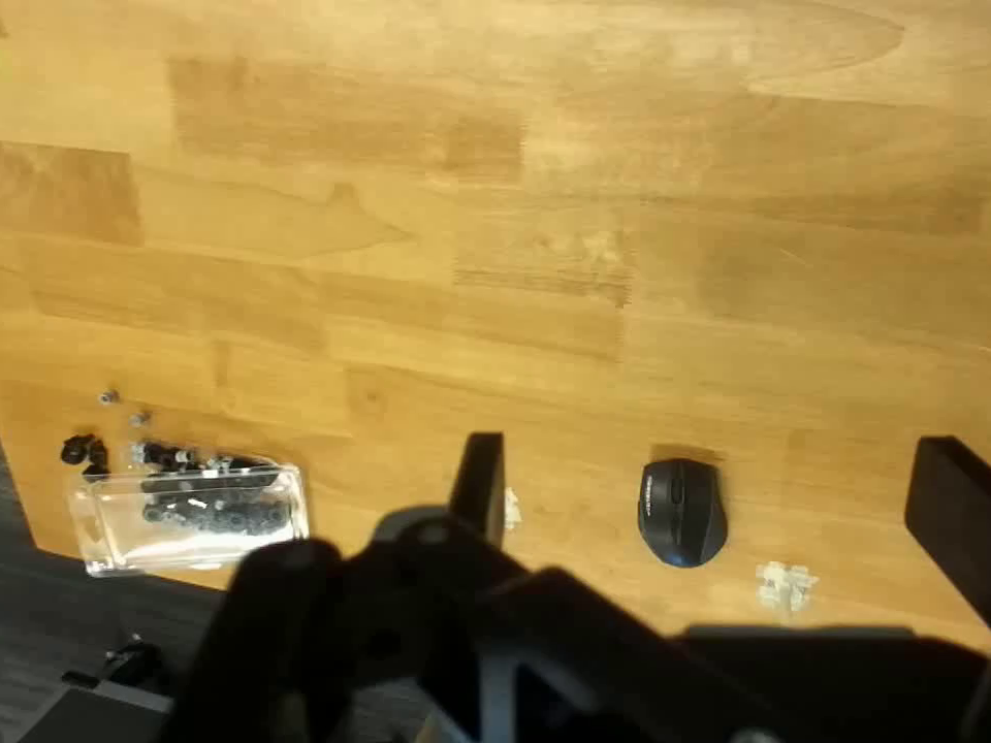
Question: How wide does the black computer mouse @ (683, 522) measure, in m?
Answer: 0.065 m.

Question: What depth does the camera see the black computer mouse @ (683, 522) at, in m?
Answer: 0.589 m.

